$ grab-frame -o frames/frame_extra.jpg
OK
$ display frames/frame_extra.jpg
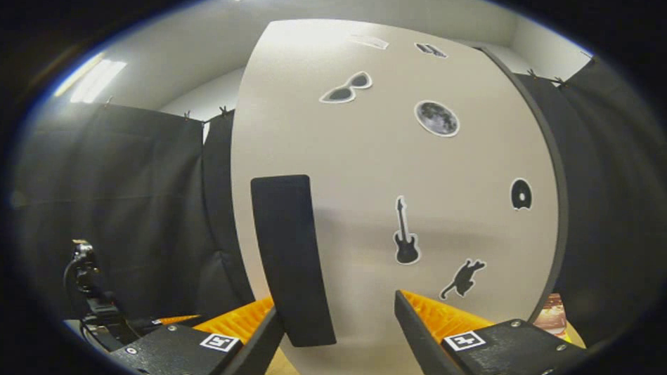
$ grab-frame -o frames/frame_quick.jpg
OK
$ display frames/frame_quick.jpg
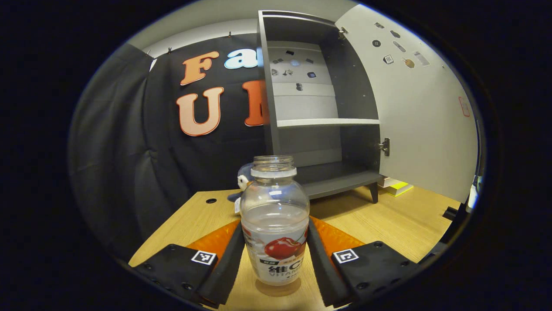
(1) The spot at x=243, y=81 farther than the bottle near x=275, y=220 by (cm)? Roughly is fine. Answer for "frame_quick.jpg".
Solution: 63 centimetres
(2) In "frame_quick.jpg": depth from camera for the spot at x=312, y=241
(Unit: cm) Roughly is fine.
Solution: 10 centimetres
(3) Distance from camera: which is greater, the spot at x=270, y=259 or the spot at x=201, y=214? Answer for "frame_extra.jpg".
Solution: The spot at x=201, y=214
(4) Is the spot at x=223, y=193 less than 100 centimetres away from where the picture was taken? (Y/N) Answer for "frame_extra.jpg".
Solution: Y
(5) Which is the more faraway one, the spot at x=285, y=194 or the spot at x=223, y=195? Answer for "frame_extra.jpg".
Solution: The spot at x=223, y=195
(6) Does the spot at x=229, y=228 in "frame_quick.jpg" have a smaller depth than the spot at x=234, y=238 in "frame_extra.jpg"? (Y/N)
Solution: Y
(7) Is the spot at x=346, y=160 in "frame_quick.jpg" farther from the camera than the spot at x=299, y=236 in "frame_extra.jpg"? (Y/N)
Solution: Y
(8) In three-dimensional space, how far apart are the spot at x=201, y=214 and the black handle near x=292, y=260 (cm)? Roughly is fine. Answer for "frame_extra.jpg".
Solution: 61 centimetres
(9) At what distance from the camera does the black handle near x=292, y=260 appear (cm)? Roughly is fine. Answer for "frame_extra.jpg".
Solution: 10 centimetres
